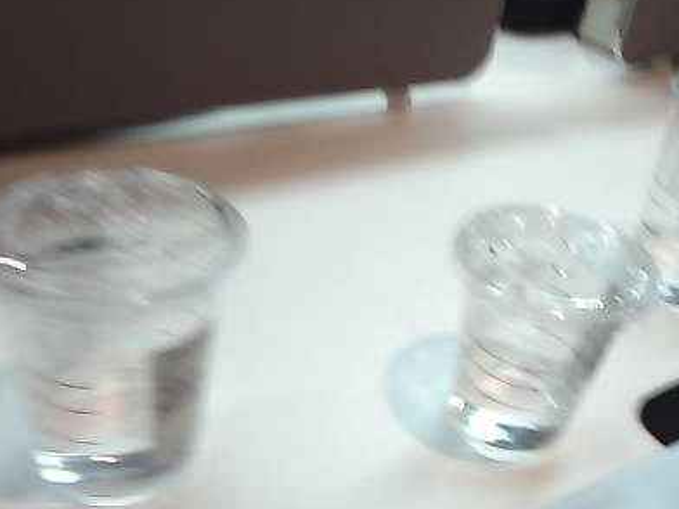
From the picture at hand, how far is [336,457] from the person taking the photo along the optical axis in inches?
15.12

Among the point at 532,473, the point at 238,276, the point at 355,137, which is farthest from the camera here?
the point at 355,137

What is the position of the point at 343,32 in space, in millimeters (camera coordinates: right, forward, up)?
(4, 678, 190)

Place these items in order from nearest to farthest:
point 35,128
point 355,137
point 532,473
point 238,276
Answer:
point 532,473
point 238,276
point 35,128
point 355,137

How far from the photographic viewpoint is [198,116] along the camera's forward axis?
0.703 metres

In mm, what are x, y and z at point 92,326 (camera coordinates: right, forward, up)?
(-90, 299, -26)

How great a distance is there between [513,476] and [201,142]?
1.302ft

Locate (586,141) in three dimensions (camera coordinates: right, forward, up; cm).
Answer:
(24.3, 75.8, 11.2)

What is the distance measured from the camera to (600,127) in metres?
0.794

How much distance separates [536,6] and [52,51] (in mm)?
655

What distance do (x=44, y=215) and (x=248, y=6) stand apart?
1.174ft

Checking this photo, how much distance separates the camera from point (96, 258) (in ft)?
0.991

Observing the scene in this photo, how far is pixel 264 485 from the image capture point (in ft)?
1.201

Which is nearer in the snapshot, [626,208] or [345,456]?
[345,456]

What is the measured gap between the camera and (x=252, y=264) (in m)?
0.519

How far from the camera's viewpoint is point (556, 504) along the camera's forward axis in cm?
33.6

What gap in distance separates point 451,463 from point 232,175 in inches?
12.47

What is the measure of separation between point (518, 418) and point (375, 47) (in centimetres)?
42.3

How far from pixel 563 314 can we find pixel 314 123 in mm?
436

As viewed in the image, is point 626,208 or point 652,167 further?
point 652,167

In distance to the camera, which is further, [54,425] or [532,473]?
[532,473]

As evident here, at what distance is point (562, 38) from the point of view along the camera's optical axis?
104.6 centimetres

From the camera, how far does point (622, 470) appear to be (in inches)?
14.04
